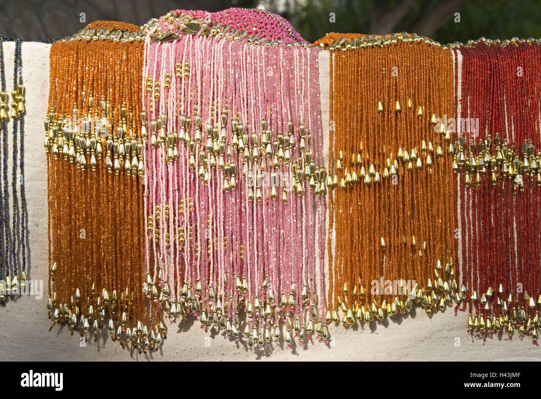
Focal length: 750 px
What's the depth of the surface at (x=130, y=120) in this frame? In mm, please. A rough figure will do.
791
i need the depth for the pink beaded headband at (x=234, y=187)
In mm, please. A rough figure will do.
794
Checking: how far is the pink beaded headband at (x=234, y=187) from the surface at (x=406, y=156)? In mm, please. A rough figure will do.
185
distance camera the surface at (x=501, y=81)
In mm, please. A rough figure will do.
807
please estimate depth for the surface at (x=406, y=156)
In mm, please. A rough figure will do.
799
